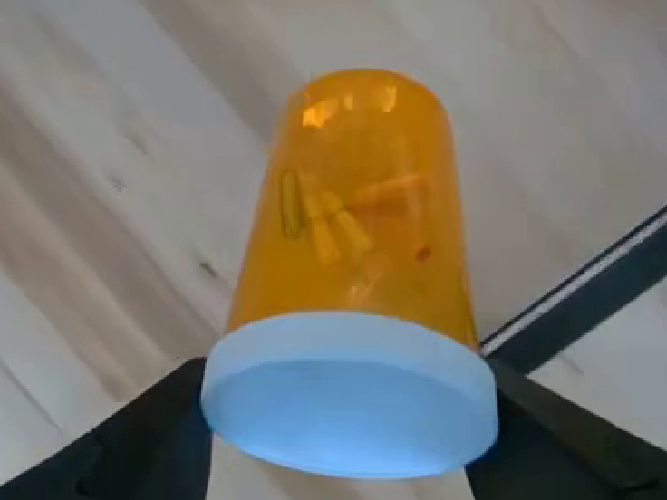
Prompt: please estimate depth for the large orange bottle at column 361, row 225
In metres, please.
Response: 0.091 metres

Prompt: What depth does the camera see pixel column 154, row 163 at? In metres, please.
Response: 0.335 metres

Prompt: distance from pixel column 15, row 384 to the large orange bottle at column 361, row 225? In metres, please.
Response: 0.351 metres

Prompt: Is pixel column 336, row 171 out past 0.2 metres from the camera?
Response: nope

